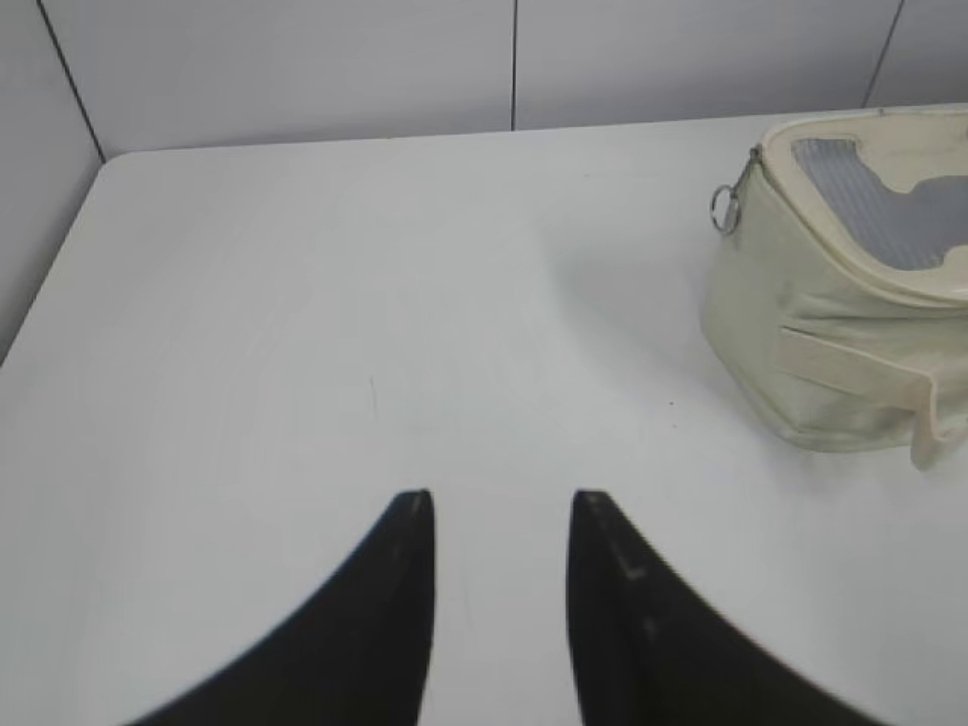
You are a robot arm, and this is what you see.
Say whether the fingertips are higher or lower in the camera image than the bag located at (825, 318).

lower

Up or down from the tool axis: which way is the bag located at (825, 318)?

down

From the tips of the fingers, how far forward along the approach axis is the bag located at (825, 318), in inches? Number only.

10.4

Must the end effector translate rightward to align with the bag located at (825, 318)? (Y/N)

Y

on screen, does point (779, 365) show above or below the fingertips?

above

